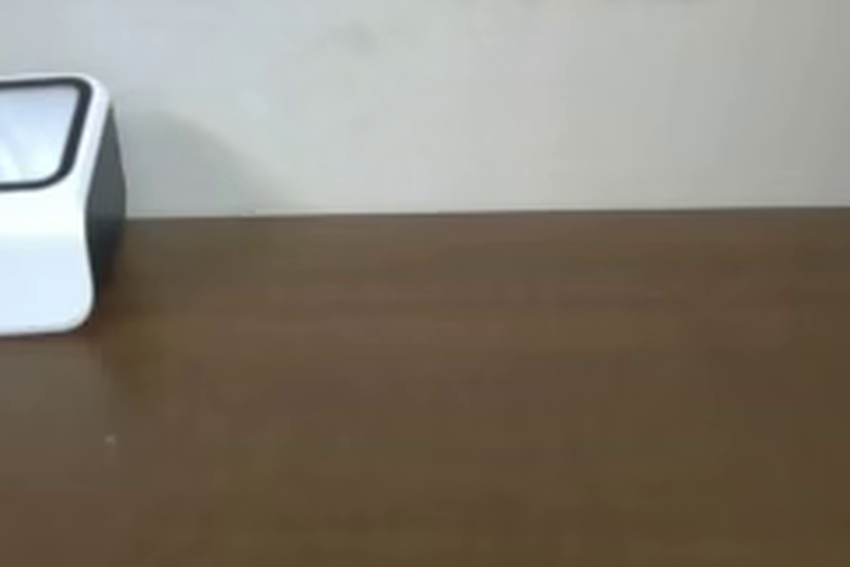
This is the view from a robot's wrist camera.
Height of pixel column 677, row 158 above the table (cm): 3
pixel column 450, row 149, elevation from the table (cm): 4
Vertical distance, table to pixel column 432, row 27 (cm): 10
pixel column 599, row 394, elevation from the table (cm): 0
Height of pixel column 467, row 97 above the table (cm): 7
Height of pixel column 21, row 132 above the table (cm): 8
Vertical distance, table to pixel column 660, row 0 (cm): 11
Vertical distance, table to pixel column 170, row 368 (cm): 0
